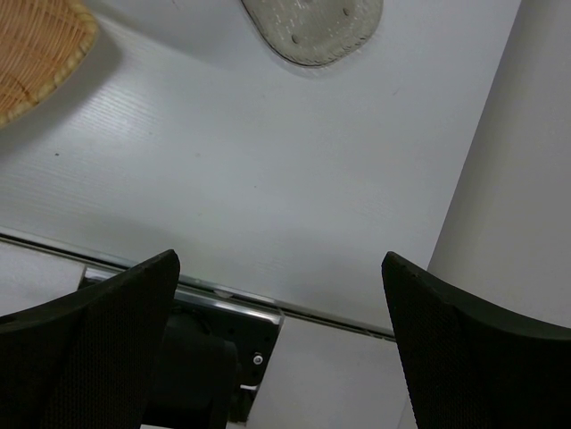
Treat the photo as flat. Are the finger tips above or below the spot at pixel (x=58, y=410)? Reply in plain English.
The finger tips appear above the spot at pixel (x=58, y=410) in the photo.
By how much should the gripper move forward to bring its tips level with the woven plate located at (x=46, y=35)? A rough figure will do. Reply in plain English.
Looks like 20 centimeters.
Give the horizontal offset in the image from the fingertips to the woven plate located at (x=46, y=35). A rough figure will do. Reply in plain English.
19 centimeters left to line up with the woven plate located at (x=46, y=35).
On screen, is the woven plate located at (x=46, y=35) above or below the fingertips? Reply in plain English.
The woven plate located at (x=46, y=35) appears above the fingertips in the image.
